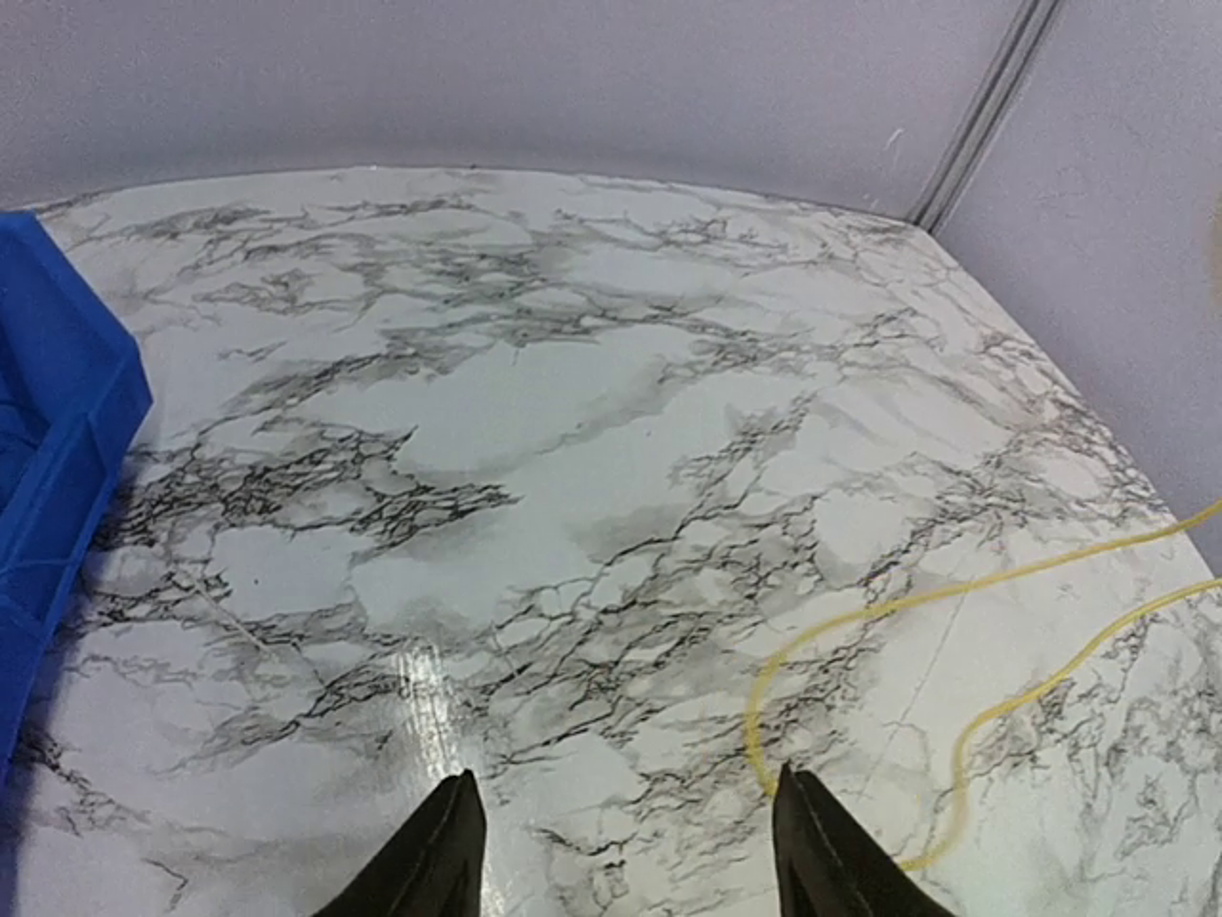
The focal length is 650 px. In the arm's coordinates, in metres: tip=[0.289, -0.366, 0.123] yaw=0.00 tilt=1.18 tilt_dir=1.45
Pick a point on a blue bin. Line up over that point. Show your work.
Blue bin: at (73, 367)
Where the gripper would land: (530, 872)
Offset right in the image ≈ -0.202 m
Offset up in the image ≈ 0.130 m
Image right, in the arm's axes = (cos(yaw), sin(yaw)) = (cos(0.00), sin(0.00)) = (1.000, 0.000)
Image up, in the arm's axes = (-sin(yaw), cos(yaw)) = (0.000, 1.000)
Move = offset right × image right + offset up × image up = -0.202 × (1.000, 0.000) + 0.130 × (0.000, 1.000) = (-0.202, 0.130) m
Goal = tip + move = (0.289, -0.366) + (-0.202, 0.130) = (0.087, -0.236) m
Distance to move = √((-0.202)² + 0.130²) = 0.240 m
Already lined up (within 0.02 m)? 0.240 ≥ 0.02, so no
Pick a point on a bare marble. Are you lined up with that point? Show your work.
Bare marble: at (510, 453)
Where the gripper would land: (530, 872)
Offset right in the image ≈ -0.021 m
Offset up in the image ≈ 0.170 m
Image right, in the arm's axes = (cos(yaw), sin(yaw)) = (cos(0.00), sin(0.00)) = (1.000, 0.000)
Image up, in the arm's axes = (-sin(yaw), cos(yaw)) = (0.000, 1.000)
Move = offset right × image right + offset up × image up = -0.021 × (1.000, 0.000) + 0.170 × (0.000, 1.000) = (-0.021, 0.170) m
Goal = tip + move = (0.289, -0.366) + (-0.021, 0.170) = (0.268, -0.196) m
Distance to move = √((-0.021)² + 0.170²) = 0.171 m
Lined up (within 0.02 m)? 0.171 ≥ 0.02, so no
